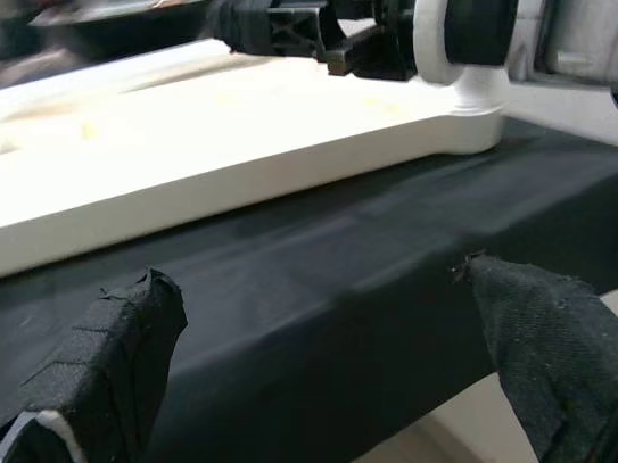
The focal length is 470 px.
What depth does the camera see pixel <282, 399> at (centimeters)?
25
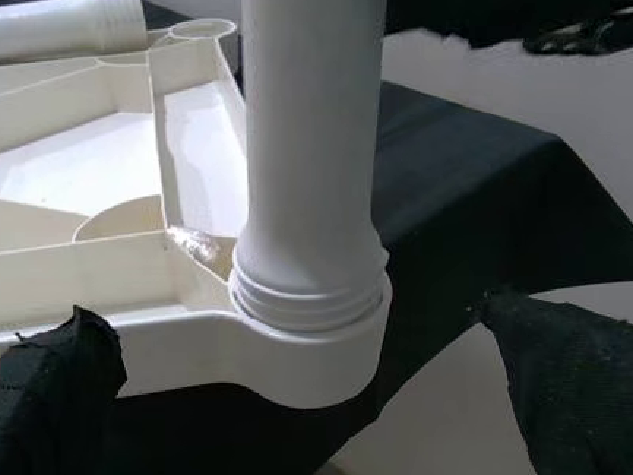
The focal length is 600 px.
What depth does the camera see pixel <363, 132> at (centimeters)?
17
